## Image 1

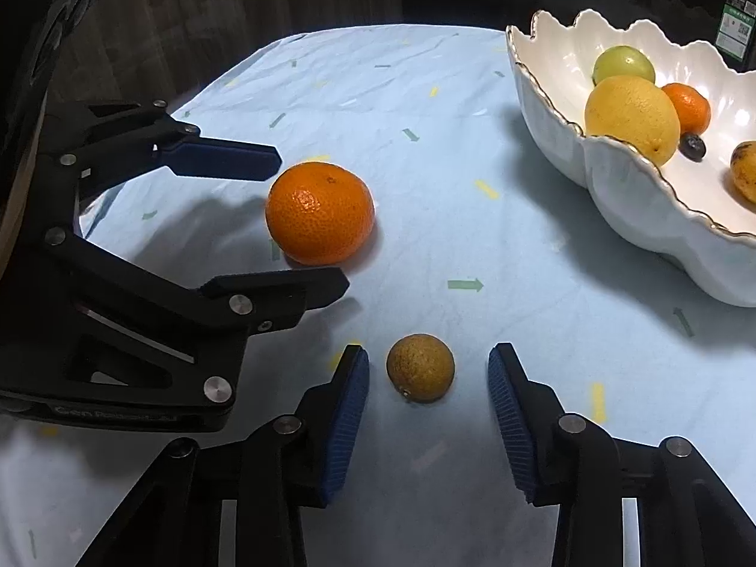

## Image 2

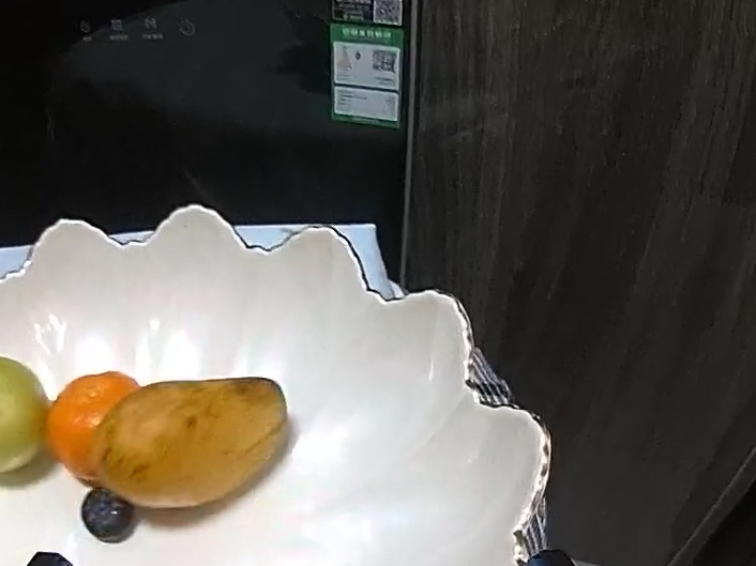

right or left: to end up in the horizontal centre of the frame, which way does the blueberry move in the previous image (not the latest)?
left
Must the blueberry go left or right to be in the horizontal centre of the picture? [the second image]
right
